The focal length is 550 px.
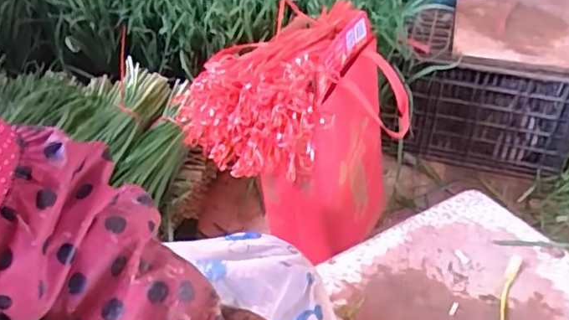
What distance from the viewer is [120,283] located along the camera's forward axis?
0.293 metres

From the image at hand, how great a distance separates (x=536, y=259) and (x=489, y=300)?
0.107 meters

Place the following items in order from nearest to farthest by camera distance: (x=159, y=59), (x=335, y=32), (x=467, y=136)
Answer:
(x=335, y=32)
(x=159, y=59)
(x=467, y=136)

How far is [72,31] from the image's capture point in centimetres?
116.4

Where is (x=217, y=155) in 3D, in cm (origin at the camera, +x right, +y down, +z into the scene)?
(-10.0, -0.7, 83.3)

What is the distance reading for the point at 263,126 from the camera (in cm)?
76.3

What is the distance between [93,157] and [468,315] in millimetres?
546

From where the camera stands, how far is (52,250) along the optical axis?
301 millimetres

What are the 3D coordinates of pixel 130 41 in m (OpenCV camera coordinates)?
(-0.325, -0.249, 1.162)

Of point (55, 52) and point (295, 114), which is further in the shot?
point (55, 52)

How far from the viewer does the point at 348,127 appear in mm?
940

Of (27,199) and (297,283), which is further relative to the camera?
(297,283)

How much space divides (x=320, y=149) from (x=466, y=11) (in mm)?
763

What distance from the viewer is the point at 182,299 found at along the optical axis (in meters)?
0.308

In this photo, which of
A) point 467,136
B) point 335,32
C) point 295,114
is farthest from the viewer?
point 467,136

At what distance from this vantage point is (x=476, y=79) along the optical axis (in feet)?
3.961

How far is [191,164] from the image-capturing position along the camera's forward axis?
3.648 feet

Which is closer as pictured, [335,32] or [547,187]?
[335,32]

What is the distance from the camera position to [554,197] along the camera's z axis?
48.07 inches

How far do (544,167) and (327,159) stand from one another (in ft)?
2.078

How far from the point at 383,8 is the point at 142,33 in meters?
0.491

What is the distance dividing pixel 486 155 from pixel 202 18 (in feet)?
2.362

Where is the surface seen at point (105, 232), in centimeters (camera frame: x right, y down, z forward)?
(-10.0, 4.0, 30.8)
